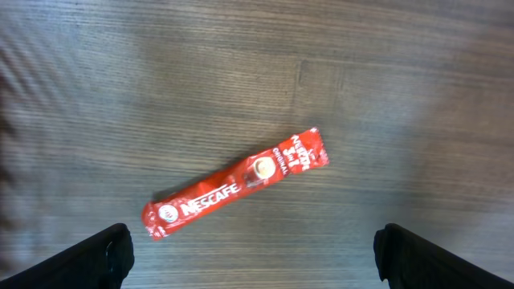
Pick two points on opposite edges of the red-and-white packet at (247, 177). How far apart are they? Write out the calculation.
Actual size ≈ 15.3 cm
Opposite edges: (144, 223), (323, 144)
Size in the image = √((323 − 144)² + (223 − 144)²) = 196 px
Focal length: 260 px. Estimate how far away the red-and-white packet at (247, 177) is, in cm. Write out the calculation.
Distance = focal length × actual size / size in the image = 260 × 15.3 / 196 = 20.3 cm
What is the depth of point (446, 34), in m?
0.22
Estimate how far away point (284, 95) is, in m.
0.21
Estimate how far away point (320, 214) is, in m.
0.23
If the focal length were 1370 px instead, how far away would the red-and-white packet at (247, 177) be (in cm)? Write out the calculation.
Distance = focal length × actual size / size in the image = 1370 × 15.3 / 196 = 106.9 cm
